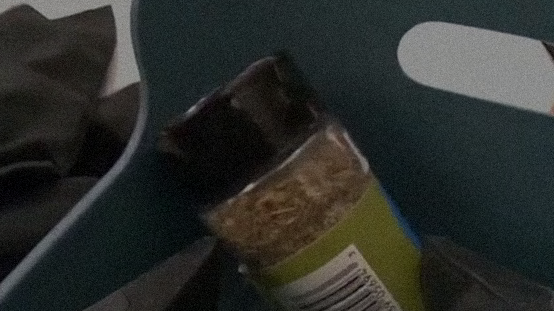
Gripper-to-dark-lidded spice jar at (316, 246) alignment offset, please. left by 0.1 in; up by 0.3 in
